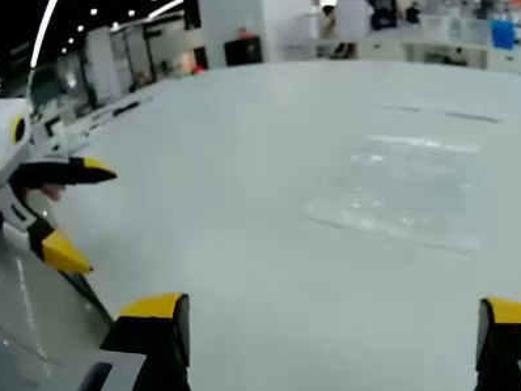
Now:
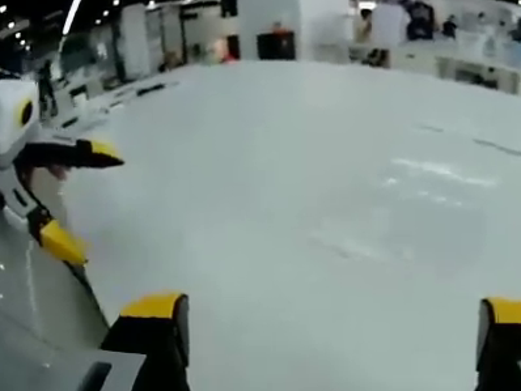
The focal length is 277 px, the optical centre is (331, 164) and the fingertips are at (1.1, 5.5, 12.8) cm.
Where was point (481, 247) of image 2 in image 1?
[469, 213]
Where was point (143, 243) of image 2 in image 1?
[142, 248]
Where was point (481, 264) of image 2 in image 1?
[472, 229]
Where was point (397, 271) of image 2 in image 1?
[390, 244]
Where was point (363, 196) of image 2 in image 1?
[347, 177]
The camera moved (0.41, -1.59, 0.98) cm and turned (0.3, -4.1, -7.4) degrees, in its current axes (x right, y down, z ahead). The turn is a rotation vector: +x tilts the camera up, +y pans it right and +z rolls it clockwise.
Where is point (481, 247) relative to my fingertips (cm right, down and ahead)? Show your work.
Same point in image 1: (469, 213)
Lens distortion: too large to triangulate
Depth ≈ 24.6 cm
Right of the camera ≈ 15.4 cm
Down from the camera ≈ 8.6 cm
From the fingertips = (right, down, depth) − fingertips = (15.4, 8.6, 24.6) − (1.1, 5.5, 12.8) = (14.3, 3.1, 11.8) cm
If I closed now, would that point be between the fingertips? no
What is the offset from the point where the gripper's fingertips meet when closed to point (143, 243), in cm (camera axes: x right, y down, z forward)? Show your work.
Same point in image 1: (142, 248)
Lens distortion: too large to triangulate
Depth ≈ 24.1 cm
Right of the camera ≈ -20.4 cm
Down from the camera ≈ 8.6 cm
From the fingertips = (right, down, depth) − fingertips = (-20.4, 8.6, 24.1) − (1.1, 5.5, 12.8) = (-21.5, 3.1, 11.3) cm
If I closed now, would that point be between the fingertips? no
